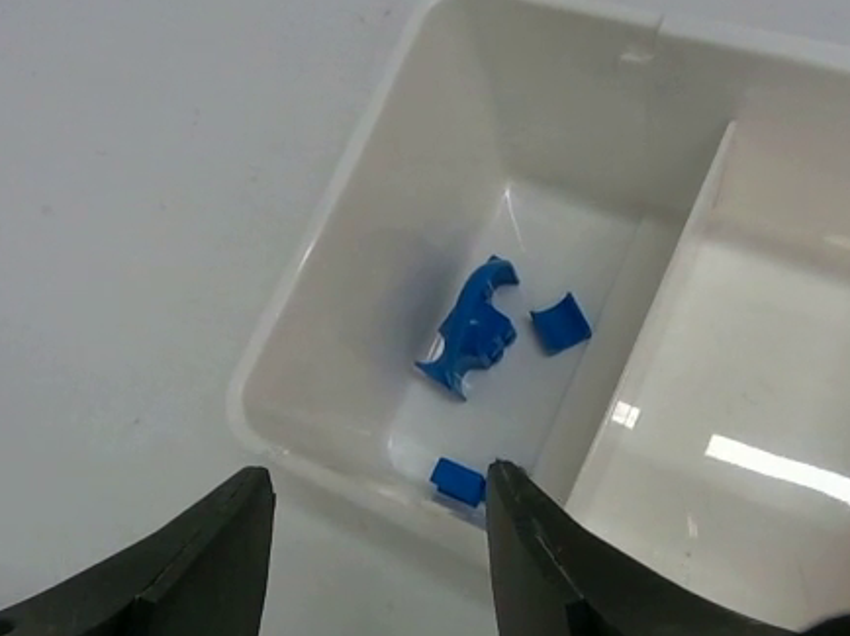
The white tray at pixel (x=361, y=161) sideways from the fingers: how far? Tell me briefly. About 0.6 cm left, I think.
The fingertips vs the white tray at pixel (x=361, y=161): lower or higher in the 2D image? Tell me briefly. The fingertips are lower in the 2D image.
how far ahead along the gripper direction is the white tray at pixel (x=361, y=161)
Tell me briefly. The white tray at pixel (x=361, y=161): 9.9 cm.
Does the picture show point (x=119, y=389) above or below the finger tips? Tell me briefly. Point (x=119, y=389) appears above the finger tips in the picture.
